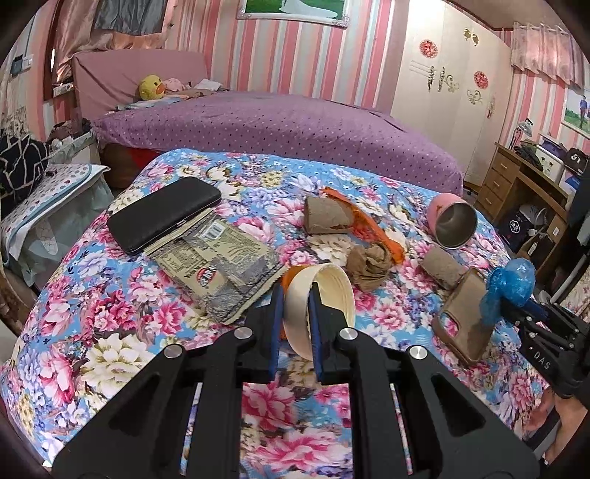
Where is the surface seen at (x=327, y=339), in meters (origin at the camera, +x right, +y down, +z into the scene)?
(0.012, 0.037, 0.075)

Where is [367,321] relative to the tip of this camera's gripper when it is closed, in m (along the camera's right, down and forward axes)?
(0.066, 0.045, 0.059)

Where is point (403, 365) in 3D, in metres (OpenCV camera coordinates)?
(0.036, 0.044, 0.061)

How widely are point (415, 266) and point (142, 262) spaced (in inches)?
12.35

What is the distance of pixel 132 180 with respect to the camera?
104.6cm

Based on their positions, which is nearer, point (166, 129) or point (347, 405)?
point (347, 405)

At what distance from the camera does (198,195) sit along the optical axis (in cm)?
28.3

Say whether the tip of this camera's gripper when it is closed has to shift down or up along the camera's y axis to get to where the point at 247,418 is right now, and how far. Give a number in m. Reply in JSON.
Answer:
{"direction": "down", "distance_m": 0.088}

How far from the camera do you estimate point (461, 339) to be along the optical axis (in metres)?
0.17

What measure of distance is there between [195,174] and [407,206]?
363 millimetres

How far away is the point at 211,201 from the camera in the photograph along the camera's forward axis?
11.20 inches

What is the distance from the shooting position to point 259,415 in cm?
11.7

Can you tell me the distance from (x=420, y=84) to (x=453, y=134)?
2.270ft

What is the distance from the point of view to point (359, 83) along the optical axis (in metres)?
2.27

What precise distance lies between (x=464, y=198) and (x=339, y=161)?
1927mm

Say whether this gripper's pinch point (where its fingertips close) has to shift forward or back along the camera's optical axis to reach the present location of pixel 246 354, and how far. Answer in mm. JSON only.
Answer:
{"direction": "back", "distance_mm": 62}

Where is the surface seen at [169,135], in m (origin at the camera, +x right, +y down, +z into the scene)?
(-0.591, -0.471, 0.886)

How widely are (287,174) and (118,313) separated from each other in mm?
319

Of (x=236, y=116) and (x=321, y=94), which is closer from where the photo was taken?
(x=236, y=116)

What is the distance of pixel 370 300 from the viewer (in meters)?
0.21

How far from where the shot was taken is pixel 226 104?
3.892 ft

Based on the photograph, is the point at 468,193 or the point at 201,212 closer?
the point at 201,212

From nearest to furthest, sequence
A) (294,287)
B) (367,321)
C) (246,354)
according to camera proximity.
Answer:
(246,354) → (294,287) → (367,321)

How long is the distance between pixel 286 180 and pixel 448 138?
2.56 meters

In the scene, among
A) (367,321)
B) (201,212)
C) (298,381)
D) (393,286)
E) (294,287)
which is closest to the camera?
(294,287)

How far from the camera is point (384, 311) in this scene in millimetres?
200

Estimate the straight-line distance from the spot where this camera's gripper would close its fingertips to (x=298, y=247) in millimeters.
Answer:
126
